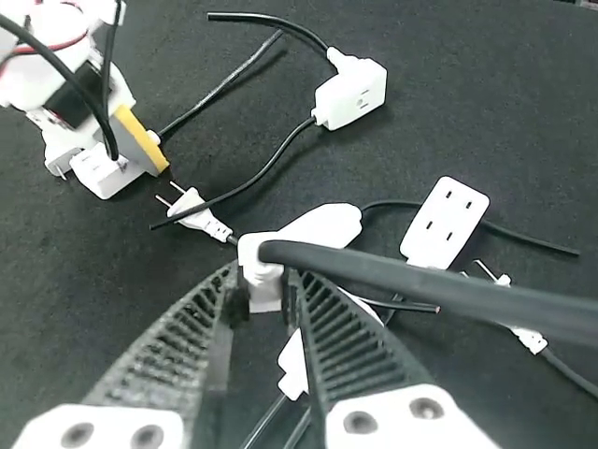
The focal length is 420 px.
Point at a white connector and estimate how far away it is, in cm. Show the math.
Pixel: (353, 93)
Endpoints: (341, 126), (360, 59)
Size in the image = √((360 - 341)² + (126 - 59)²) = 70 px
Actual size ≈ 4.7 cm
Depth = focal length · actual size / size in the image = 420 · 4.7 / 70 = 28.2 cm
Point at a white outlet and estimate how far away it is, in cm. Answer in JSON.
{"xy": [449, 215], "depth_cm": 23.3}
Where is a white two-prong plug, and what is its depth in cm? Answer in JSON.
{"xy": [204, 222], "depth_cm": 25.7}
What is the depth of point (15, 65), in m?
0.19
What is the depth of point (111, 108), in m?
0.23
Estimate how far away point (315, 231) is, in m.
0.23
